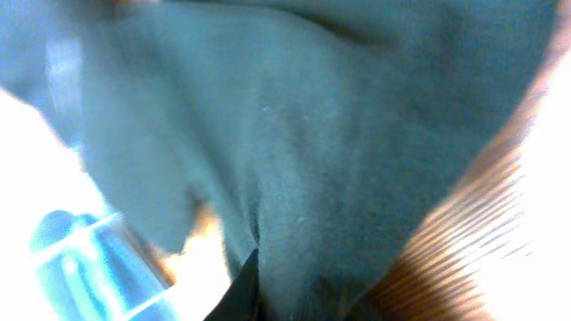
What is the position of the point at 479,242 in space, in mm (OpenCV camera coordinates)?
(71, 30, 103)

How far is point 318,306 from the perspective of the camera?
59 mm

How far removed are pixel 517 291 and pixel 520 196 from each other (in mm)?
37

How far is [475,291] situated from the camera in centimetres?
11.0

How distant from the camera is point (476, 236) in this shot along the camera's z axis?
10.3cm

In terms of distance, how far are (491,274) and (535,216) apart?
0.092 ft

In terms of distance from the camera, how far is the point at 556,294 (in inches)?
3.71

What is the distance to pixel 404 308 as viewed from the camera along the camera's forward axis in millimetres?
128

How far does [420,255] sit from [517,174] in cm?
4.7

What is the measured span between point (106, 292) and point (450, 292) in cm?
30.4

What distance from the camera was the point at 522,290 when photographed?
0.100 meters

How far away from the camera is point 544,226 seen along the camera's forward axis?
3.53 inches

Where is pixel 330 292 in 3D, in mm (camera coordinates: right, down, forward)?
(11, 30, 64)

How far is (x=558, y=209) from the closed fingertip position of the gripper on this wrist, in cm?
8.6

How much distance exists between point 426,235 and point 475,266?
1.9 cm

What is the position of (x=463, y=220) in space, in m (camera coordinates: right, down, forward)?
(0.065, 0.022, 0.103)

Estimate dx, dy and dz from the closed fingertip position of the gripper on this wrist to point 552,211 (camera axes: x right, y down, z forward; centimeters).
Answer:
(8.2, -1.9, -0.7)

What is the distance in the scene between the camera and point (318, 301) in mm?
60

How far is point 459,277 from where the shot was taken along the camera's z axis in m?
0.111

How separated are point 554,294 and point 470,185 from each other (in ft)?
0.144
